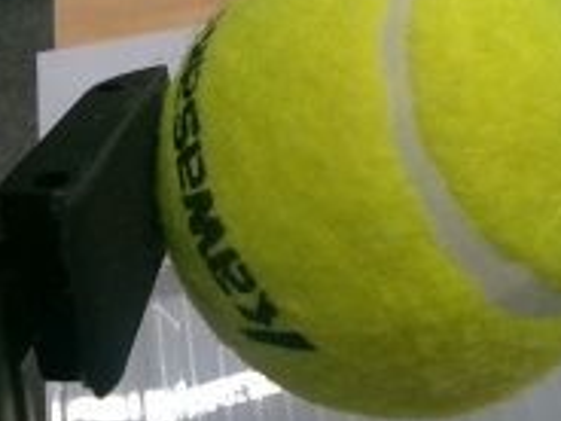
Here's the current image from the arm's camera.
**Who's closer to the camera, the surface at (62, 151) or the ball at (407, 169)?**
The ball at (407, 169), it seems.

